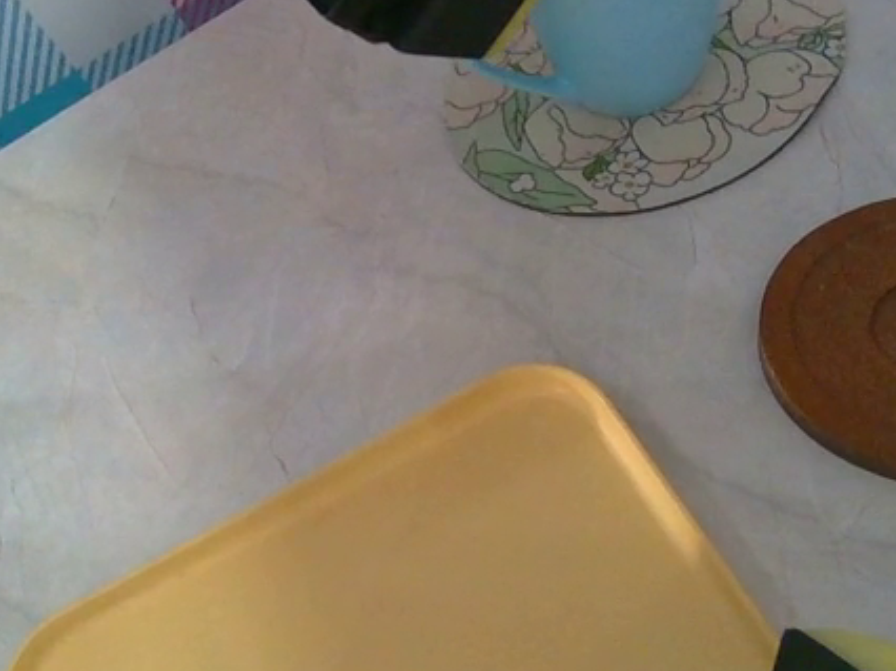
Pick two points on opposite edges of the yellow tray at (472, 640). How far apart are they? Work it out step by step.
True size ≈ 26.6 cm
Opposite edges: (57, 617), (760, 617)
Size in pixels = 760 - 57 = 703 px
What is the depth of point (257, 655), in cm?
31.2
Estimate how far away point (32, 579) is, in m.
0.373
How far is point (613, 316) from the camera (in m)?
0.331
